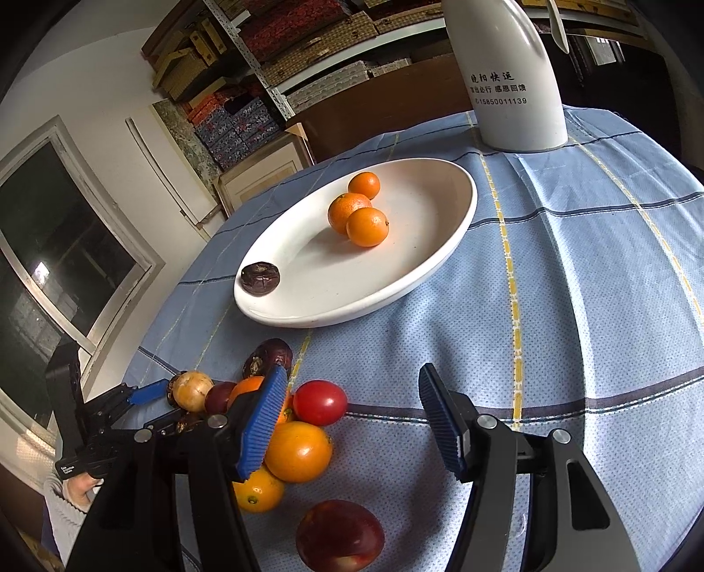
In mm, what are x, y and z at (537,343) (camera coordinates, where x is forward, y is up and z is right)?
(128, -25, 105)

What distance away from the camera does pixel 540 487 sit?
0.164 feet

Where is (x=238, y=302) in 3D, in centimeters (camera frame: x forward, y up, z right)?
(23.0, -0.3, -10.4)

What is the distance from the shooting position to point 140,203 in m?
1.00

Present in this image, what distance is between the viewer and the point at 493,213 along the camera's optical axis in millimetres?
216

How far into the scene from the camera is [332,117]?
3.299 ft

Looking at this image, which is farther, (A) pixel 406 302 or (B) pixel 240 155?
(B) pixel 240 155

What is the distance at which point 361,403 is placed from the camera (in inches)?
6.26

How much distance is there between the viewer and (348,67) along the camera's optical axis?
33.40 inches

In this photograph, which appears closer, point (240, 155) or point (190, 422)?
point (190, 422)

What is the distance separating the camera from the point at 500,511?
40 millimetres

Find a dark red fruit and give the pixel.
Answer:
(339, 535)

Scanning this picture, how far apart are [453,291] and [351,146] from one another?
1.13m

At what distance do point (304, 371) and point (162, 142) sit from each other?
1621 millimetres

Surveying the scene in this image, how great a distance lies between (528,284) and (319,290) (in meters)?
0.17

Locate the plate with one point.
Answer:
(414, 246)

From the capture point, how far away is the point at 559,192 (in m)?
0.19

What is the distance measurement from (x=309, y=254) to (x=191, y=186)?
1.43 meters

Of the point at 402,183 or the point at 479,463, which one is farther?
the point at 402,183
